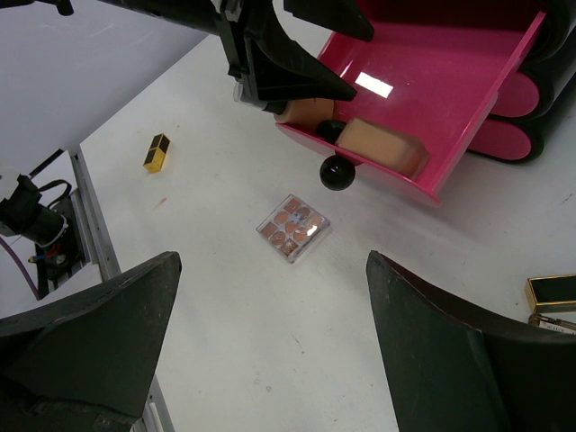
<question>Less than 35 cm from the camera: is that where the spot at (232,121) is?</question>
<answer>no</answer>
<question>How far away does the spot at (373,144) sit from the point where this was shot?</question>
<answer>approximately 27.9 cm</answer>
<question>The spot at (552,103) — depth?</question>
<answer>approximately 28.6 cm</answer>
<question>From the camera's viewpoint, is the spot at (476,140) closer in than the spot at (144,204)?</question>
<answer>yes</answer>
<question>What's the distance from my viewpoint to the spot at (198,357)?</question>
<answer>approximately 39.4 cm</answer>
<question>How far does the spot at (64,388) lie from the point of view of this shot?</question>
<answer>approximately 7.3 cm</answer>
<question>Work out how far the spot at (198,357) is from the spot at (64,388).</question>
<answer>approximately 34.5 cm</answer>
